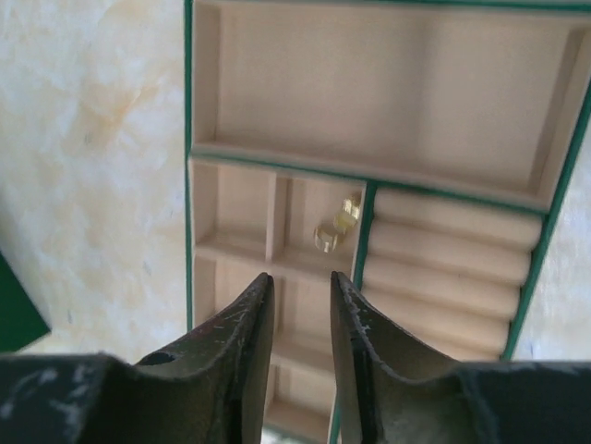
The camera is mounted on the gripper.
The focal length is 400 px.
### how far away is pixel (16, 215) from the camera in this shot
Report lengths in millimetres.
279mm

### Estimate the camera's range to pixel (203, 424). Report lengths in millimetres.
53mm

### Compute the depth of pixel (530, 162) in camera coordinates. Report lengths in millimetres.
153mm

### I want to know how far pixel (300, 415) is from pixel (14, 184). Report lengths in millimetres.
237mm

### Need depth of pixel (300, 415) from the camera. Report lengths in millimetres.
224mm

